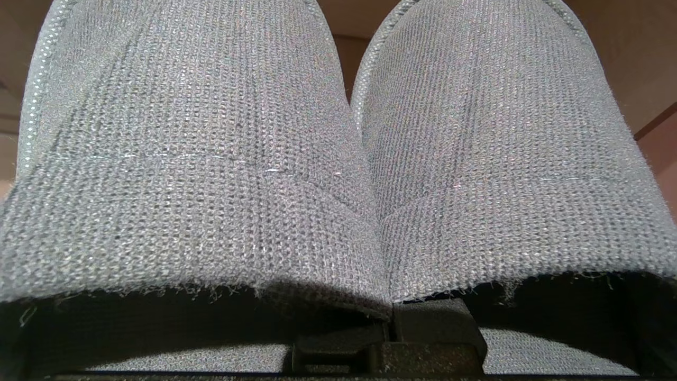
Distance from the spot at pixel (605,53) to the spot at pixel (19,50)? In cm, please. 116.8 centimetres.
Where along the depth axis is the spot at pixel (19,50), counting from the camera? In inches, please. 25.7 inches.
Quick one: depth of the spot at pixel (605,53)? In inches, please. 27.4 inches.
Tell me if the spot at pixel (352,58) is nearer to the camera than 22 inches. No.
